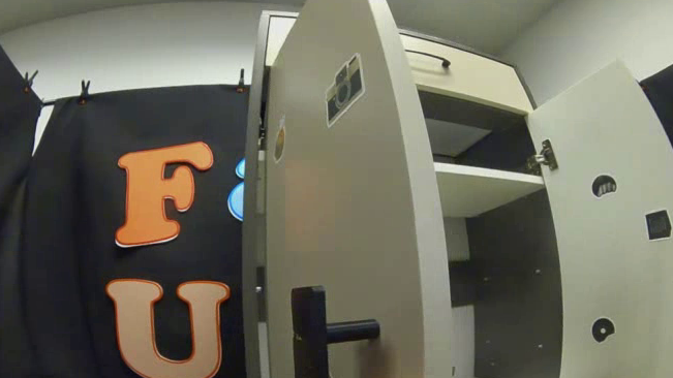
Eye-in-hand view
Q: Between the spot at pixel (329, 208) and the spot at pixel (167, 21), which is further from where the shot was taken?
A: the spot at pixel (167, 21)
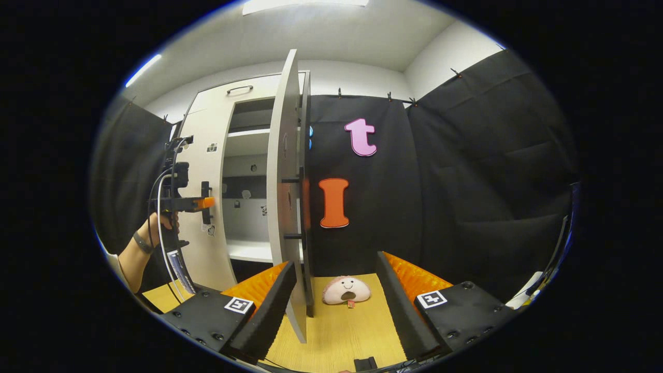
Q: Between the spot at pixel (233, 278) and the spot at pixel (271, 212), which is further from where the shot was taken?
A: the spot at pixel (233, 278)
